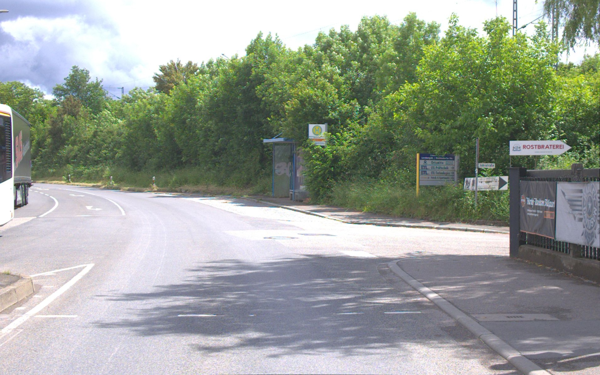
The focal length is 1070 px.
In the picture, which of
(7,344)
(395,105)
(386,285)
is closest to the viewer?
(7,344)

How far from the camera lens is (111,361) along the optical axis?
8.43 meters

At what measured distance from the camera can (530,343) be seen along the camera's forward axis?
886 centimetres

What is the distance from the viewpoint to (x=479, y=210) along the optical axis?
33564 millimetres

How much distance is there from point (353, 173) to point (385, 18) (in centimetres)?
895

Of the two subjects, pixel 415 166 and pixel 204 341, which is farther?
pixel 415 166

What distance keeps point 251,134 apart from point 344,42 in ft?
41.0

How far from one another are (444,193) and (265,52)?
2925 cm

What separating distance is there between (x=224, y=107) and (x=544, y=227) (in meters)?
48.0

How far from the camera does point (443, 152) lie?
36974 millimetres

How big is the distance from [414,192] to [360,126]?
8042 mm

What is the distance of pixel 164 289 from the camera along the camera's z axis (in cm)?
1347

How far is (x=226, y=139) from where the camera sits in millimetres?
70521

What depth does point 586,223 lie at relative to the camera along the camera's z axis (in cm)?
1403

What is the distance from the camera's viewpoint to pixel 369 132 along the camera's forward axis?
46.2 meters

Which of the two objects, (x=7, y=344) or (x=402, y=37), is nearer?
(x=7, y=344)

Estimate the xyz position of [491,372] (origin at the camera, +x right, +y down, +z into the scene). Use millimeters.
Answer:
(1437, 1391, 7953)

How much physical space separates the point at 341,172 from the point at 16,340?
36186 mm

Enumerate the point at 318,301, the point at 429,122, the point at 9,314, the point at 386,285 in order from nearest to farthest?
the point at 9,314 < the point at 318,301 < the point at 386,285 < the point at 429,122

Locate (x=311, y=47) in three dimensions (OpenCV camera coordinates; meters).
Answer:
(0.72, -7.26, 57.22)

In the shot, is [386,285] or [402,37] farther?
[402,37]

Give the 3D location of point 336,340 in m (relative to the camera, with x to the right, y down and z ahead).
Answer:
(0.34, 1.37, 9.39)

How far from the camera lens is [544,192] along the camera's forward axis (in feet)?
53.4
